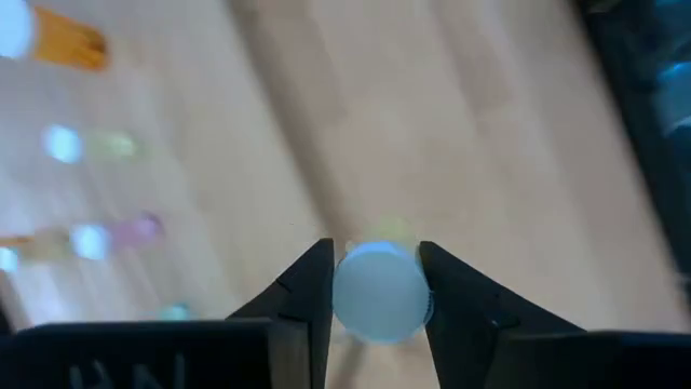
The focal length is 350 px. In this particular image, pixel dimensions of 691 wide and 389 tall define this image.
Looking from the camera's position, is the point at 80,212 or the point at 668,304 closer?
the point at 668,304

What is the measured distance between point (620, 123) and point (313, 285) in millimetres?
303

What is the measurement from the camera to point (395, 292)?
91 millimetres

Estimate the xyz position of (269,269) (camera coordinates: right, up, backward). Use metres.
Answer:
(-0.069, -0.062, -0.304)

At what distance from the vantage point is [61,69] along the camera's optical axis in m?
0.332

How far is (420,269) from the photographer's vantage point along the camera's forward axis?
0.305ft

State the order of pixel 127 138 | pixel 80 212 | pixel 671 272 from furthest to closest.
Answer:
1. pixel 80 212
2. pixel 127 138
3. pixel 671 272

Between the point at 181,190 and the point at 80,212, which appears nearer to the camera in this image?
the point at 181,190

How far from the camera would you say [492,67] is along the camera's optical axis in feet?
0.924

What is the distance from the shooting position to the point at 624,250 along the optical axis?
10.89 inches

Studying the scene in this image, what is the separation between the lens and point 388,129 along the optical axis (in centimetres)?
30.7

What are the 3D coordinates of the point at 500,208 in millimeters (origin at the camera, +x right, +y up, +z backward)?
(128, -9, -294)

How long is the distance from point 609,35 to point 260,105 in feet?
0.893

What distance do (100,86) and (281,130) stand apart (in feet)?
0.604

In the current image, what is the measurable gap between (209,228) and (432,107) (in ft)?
0.728

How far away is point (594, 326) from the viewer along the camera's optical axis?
28.9cm

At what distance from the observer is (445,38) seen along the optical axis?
28.7cm

